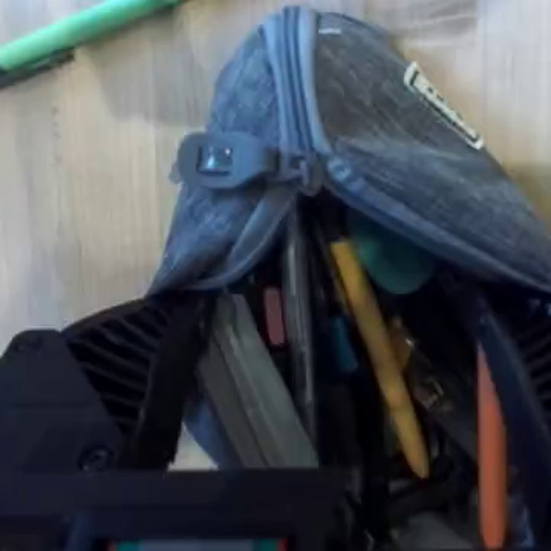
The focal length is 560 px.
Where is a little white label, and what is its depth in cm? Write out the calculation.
Position in the image: (417, 83)
Opposite edges: (407, 68), (477, 149)
Size in pixels = √((477 − 407)² + (149 − 68)²) = 107 px
True size ≈ 3.8 cm
Depth = focal length × true size ÷ size in pixels = 560 × 3.8 ÷ 107 = 19.9 cm
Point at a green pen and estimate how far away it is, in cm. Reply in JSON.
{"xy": [40, 51], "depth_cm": 24.4}
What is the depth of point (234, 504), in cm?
10.9
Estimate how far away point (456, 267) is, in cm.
19.5
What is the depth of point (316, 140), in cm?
17.9
